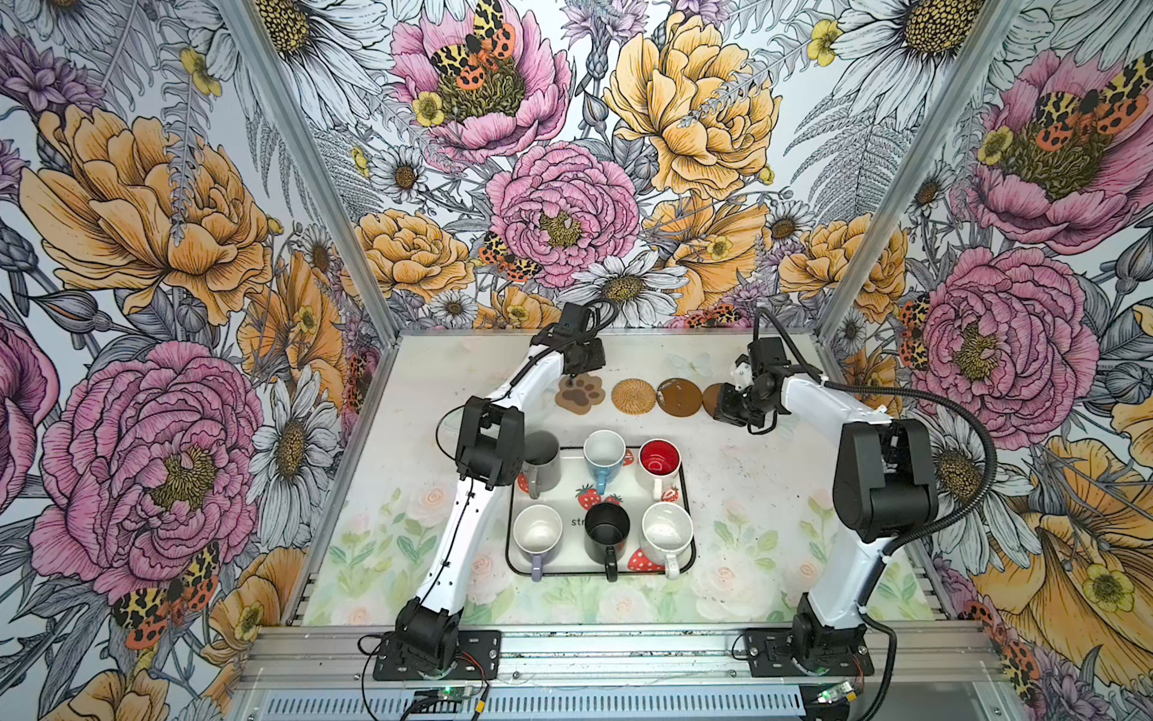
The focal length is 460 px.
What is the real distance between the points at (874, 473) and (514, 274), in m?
0.886
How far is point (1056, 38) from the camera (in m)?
0.667
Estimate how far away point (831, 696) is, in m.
0.722
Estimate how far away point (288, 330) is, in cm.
86.1
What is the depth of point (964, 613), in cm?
82.0
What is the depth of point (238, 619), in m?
0.734
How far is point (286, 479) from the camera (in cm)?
85.9
